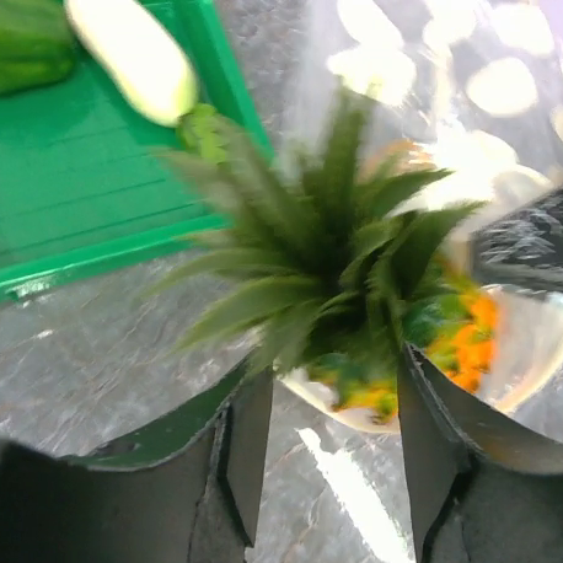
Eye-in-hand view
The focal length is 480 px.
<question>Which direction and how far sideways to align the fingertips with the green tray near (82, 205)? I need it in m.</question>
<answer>left 0.186m</answer>
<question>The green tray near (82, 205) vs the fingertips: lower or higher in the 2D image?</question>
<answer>higher</answer>
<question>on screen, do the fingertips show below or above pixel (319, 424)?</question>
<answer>above</answer>
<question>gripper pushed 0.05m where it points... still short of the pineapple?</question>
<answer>no</answer>
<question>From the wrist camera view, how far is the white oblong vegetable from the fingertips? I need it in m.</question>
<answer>about 0.305m</answer>
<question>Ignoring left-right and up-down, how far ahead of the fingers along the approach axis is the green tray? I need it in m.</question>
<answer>about 0.193m</answer>
